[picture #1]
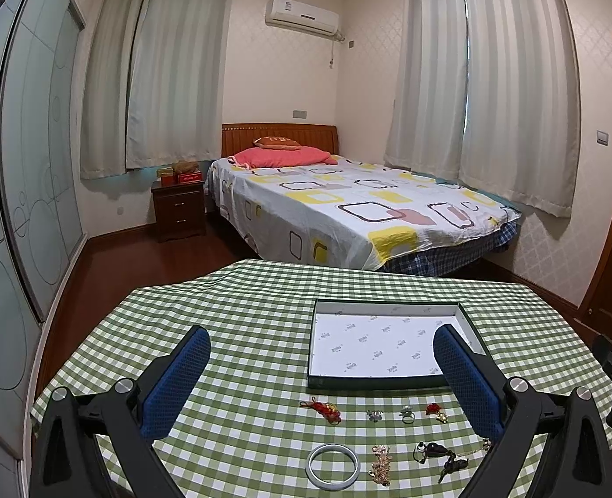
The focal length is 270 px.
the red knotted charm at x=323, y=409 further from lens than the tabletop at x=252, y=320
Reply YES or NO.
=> NO
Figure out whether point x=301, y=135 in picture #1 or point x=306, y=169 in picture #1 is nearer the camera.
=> point x=306, y=169 in picture #1
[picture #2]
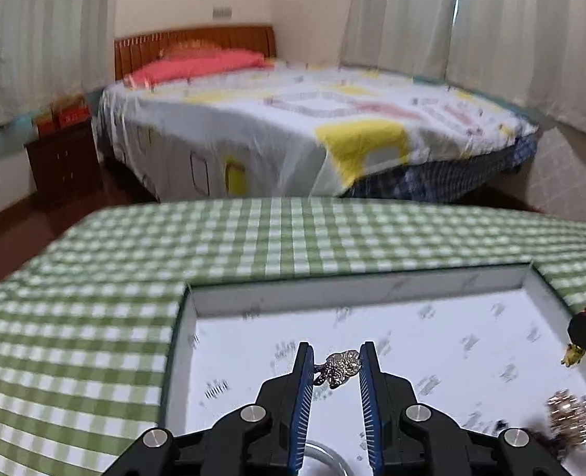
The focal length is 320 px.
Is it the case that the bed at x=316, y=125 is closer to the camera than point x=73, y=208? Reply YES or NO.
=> YES
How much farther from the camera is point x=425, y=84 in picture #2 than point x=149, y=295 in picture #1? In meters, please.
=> 0.94 m
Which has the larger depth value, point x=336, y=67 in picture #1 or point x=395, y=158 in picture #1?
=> point x=336, y=67 in picture #1
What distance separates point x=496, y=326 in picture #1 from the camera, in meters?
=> roughly 0.50 m
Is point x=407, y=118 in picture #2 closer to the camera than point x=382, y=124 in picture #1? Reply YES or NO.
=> YES
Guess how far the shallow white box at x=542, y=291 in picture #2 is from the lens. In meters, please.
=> roughly 0.24 m
